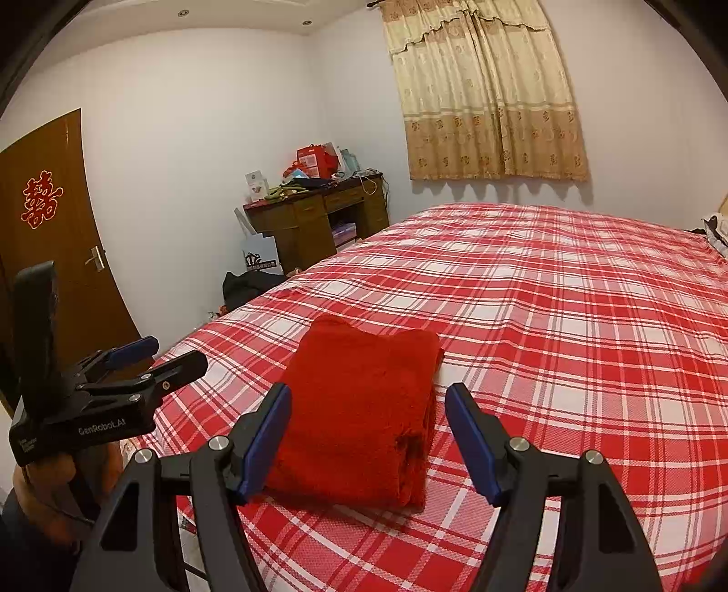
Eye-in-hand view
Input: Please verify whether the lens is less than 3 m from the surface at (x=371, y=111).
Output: yes
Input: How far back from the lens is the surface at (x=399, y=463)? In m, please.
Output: 0.21
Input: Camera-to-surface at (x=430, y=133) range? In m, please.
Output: 1.90
